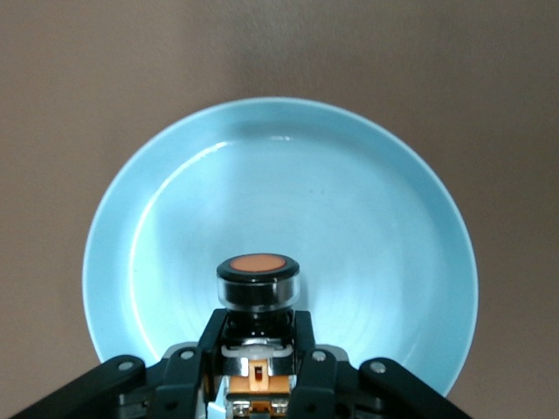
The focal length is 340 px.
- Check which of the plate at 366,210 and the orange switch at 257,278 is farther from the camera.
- the plate
